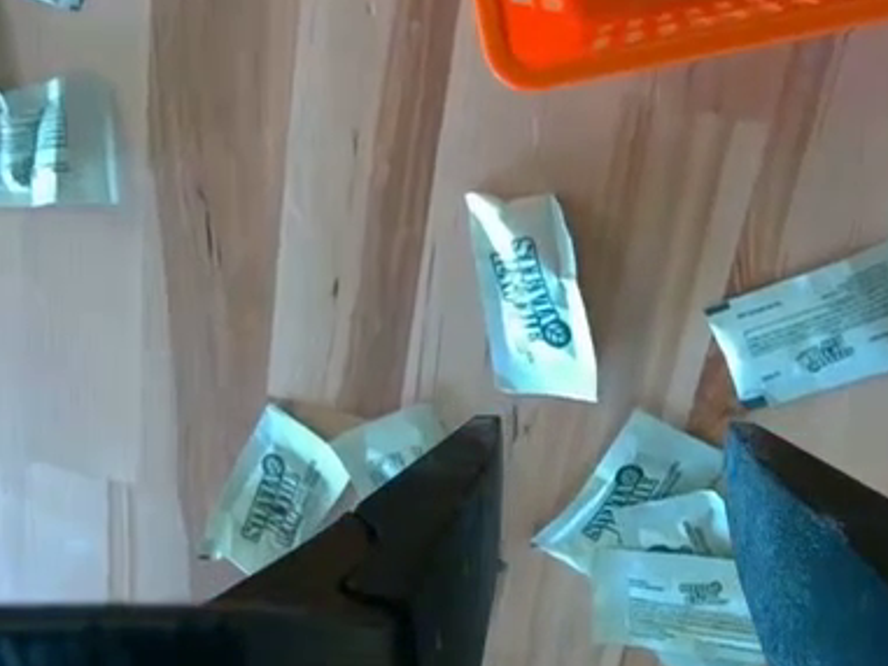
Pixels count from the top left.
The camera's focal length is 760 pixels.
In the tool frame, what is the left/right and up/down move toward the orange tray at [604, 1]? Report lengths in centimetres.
Move the gripper 0.2 centimeters right and 6.9 centimeters up.
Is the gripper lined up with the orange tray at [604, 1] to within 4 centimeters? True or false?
false
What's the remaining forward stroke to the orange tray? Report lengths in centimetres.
Close to 11.2 centimeters.
